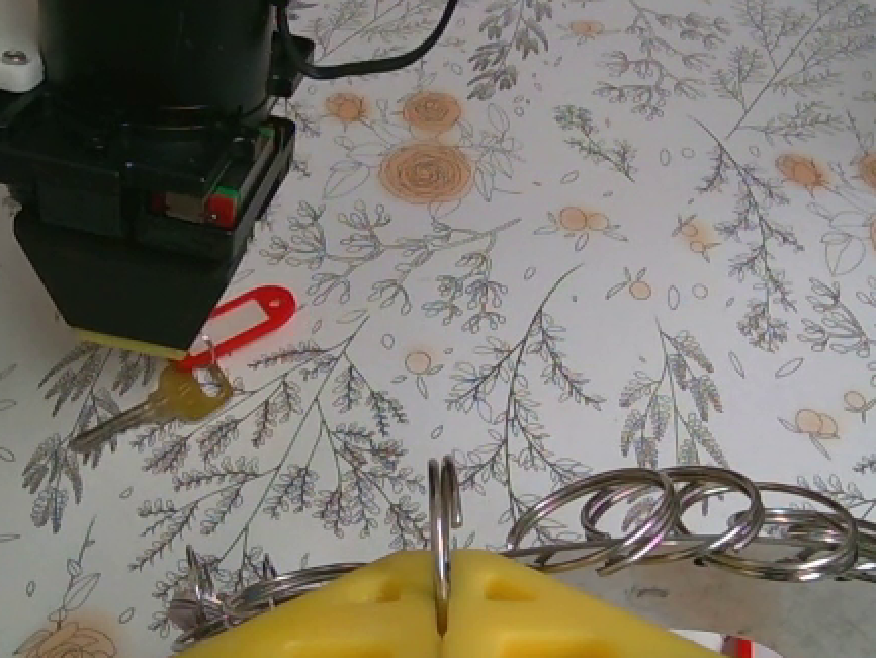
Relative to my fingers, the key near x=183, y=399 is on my left.
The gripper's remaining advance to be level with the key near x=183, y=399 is 15.4 centimeters.
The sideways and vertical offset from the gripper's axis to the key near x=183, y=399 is 8.4 centimeters to the left and 7.3 centimeters down.
